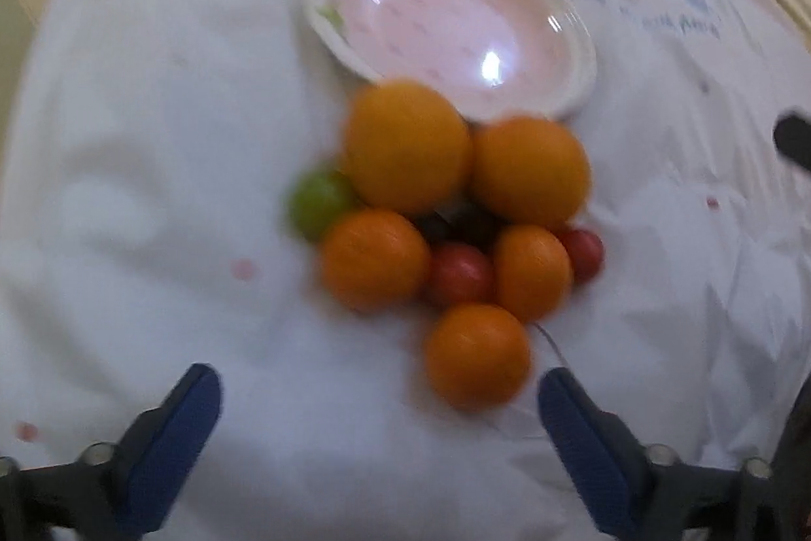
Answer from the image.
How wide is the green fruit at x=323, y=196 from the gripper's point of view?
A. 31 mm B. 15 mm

A

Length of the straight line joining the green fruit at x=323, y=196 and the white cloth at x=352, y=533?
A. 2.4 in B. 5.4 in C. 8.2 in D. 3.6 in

B

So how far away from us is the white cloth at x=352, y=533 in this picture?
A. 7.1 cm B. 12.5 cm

B

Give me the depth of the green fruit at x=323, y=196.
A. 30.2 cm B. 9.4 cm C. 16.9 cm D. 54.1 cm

C

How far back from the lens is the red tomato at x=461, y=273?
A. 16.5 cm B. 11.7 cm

A

